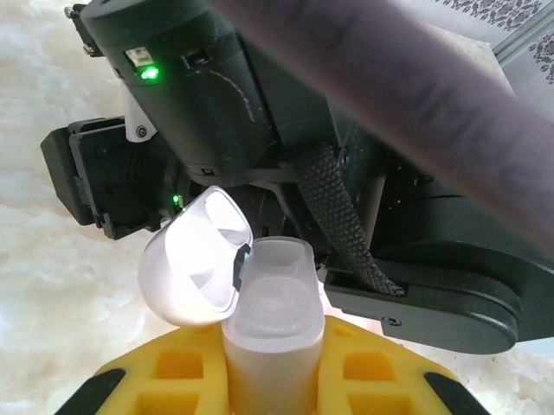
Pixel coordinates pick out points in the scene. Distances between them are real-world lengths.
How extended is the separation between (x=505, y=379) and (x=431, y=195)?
40.4cm

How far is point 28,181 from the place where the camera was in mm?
257

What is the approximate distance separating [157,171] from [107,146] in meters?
0.027

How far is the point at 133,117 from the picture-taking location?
0.172 meters

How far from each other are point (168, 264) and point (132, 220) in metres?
0.147

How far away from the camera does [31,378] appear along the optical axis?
21.4cm

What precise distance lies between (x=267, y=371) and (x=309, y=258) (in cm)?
3.7

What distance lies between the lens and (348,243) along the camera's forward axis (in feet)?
0.350

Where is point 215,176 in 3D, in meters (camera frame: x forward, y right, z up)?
(0.116, -0.019, 0.011)

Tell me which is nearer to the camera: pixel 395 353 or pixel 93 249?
pixel 395 353

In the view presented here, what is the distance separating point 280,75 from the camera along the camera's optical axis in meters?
0.090

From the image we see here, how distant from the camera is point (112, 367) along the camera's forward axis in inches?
2.49

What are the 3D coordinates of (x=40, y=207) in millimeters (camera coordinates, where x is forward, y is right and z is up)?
(254, -174, 2)

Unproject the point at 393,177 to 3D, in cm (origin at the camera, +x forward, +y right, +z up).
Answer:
(12.7, 4.5, 1.2)

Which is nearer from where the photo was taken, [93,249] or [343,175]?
[343,175]

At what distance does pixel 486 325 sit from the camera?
0.303 feet

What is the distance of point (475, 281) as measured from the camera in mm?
97

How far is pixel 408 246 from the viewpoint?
10.4 cm

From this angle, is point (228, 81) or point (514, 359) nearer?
point (228, 81)

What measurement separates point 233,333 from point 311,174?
0.174ft

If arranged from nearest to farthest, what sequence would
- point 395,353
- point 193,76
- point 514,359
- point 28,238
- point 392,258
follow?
1. point 395,353
2. point 193,76
3. point 392,258
4. point 28,238
5. point 514,359

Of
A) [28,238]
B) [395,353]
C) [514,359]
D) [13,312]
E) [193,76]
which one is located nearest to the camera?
[395,353]

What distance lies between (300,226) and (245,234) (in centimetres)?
3.1
